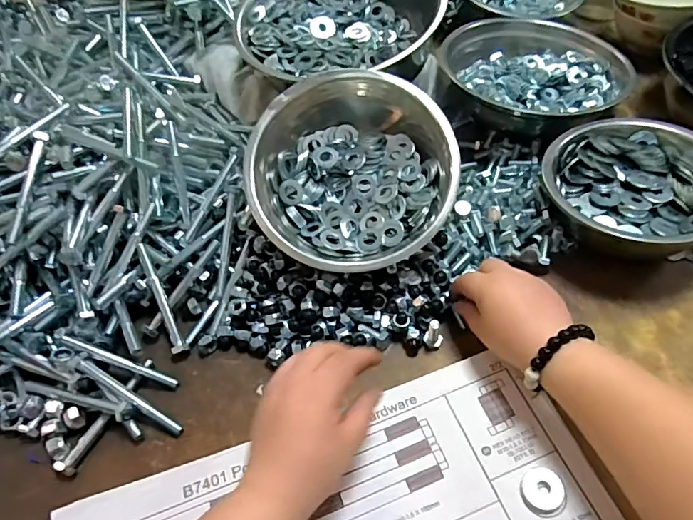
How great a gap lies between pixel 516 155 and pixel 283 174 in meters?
0.26

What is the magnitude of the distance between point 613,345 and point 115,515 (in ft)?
1.38

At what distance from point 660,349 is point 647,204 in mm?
151

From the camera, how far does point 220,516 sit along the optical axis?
0.27m

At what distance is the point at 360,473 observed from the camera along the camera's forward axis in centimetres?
36.0

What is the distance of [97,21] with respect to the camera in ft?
2.01

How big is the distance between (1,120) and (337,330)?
1.485 feet

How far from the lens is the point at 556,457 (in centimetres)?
34.7

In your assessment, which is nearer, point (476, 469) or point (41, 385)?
point (476, 469)

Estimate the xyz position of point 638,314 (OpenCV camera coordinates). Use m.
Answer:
(0.270, 0.050, 0.433)

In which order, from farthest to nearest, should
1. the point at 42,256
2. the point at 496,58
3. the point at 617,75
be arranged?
the point at 496,58 → the point at 617,75 → the point at 42,256

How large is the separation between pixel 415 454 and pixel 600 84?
1.615 feet

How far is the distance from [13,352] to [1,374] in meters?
0.03

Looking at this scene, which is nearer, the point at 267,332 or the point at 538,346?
the point at 538,346

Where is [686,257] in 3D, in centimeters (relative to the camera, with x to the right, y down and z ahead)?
(33.7, -0.2, 46.5)

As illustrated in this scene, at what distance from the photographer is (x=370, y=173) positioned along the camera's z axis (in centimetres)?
46.9

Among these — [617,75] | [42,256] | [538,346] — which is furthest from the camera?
[617,75]

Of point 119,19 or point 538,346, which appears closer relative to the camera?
point 538,346

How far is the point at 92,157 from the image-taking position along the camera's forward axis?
20.21 inches

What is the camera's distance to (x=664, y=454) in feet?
0.85

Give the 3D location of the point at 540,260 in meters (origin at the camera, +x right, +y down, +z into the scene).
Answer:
(0.188, 0.000, 0.461)

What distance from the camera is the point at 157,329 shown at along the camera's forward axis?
0.46 meters

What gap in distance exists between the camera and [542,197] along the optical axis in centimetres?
49.1
